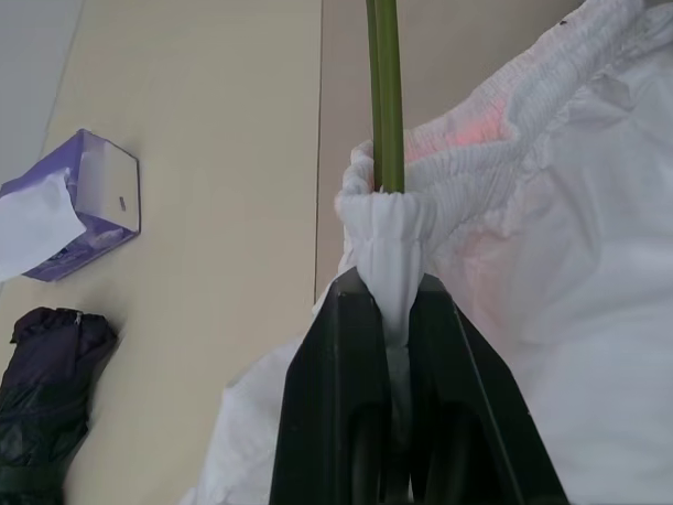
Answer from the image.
**Say the depth of the point at [626, 434].
a) 0.168 meters b) 0.098 meters**
a

**what's the real distance the point at [626, 434] to the point at [644, 228]
a) 0.374 meters b) 0.779 meters c) 0.086 meters d) 0.180 meters**
c

**How far away from the viewer does the point at [644, 228] sit?
a) 0.401 meters b) 0.186 meters**
b

**farther from camera: the point at [34, 268] than the point at [237, 259]?
a) No b) Yes**
b

**Tell me how far into the scene the point at [282, 225] sits, measured from the camera.
a) 0.306 meters b) 0.643 meters c) 0.146 meters d) 0.069 meters**
a

**Depth estimate for the point at [45, 96], please.
a) 0.518 meters b) 0.302 meters**
a

**Camera-to-point at [633, 194] range?
a) 0.122 meters b) 0.190 meters**
b

